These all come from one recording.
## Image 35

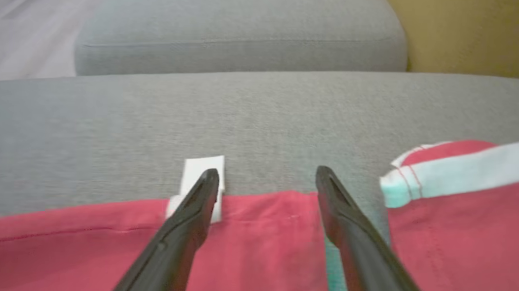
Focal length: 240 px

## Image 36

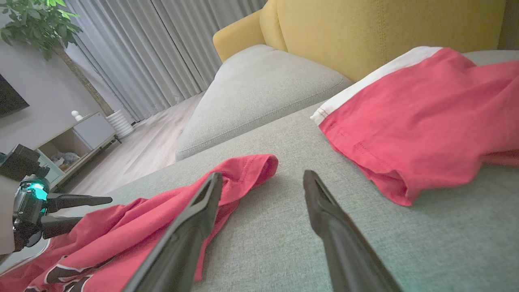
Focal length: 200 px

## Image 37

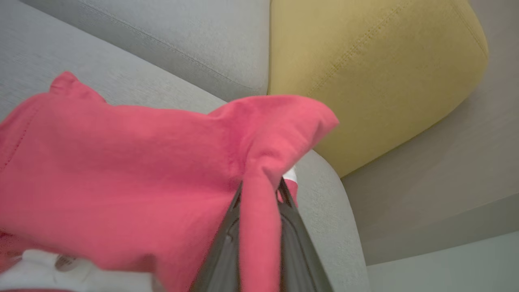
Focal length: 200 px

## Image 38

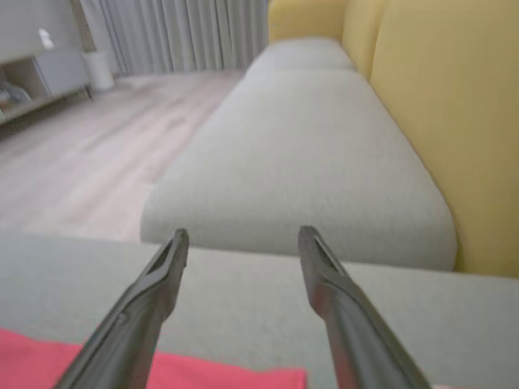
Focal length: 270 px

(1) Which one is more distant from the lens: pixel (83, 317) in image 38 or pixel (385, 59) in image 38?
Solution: pixel (385, 59) in image 38
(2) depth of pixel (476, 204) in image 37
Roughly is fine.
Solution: It's 14 inches away.
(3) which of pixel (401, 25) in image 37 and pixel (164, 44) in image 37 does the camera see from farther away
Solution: Pixel (164, 44) in image 37.
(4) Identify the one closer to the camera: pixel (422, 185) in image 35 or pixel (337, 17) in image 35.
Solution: pixel (422, 185) in image 35
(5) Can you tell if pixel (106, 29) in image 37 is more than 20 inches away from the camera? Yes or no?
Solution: no
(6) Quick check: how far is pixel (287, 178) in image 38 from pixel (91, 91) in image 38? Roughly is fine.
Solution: About 124 inches, straight-line.
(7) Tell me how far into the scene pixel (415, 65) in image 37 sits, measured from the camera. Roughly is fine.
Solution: It's 13 inches away.
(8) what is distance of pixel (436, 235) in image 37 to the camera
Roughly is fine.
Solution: The camera is 16 inches from pixel (436, 235) in image 37.
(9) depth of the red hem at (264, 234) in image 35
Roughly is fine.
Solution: That's 5 inches.
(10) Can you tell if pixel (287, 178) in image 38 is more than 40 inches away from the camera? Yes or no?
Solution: no
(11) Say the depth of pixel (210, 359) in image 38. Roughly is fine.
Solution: Its depth is about 9 inches.
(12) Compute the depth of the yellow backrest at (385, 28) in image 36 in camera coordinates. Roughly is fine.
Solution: Maybe 16 inches.
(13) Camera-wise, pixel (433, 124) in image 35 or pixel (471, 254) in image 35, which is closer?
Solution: Pixel (471, 254) in image 35 is in front.
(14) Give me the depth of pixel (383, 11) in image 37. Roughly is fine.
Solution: The depth is 12 inches.
